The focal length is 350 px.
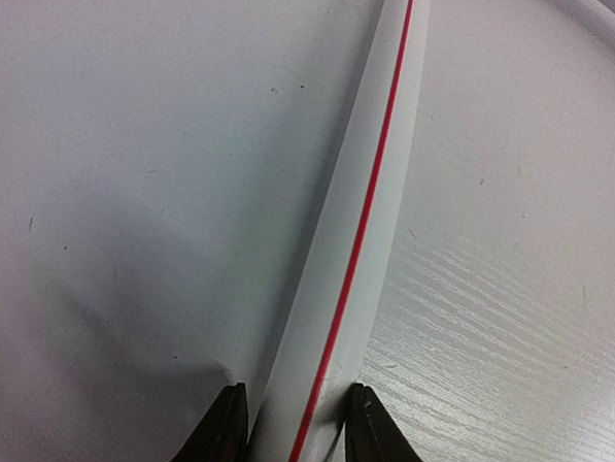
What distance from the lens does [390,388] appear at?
0.101 m

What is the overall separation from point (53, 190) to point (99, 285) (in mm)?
47

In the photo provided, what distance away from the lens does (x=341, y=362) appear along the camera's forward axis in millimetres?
89

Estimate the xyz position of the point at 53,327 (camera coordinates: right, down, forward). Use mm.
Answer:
(-91, 35, 100)

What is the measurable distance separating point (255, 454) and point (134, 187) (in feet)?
0.320

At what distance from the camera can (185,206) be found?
0.116 metres

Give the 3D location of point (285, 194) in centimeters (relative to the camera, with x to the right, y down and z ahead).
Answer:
(-0.7, -1.2, 11.9)

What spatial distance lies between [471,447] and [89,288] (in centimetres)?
14.3

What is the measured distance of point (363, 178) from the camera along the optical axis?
107 millimetres

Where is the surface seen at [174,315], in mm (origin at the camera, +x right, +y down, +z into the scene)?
(-42, 27, 105)

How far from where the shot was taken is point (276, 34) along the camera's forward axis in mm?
142

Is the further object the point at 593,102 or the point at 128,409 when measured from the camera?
the point at 593,102

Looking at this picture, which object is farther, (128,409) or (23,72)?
(23,72)

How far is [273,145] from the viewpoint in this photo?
0.124 meters

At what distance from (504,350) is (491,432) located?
0.098 ft

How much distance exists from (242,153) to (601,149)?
7.17 inches

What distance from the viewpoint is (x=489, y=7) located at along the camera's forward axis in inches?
6.47

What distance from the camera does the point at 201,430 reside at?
68mm

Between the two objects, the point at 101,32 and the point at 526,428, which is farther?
the point at 101,32

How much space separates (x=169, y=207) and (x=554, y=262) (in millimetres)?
149

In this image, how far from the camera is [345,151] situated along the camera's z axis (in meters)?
0.117
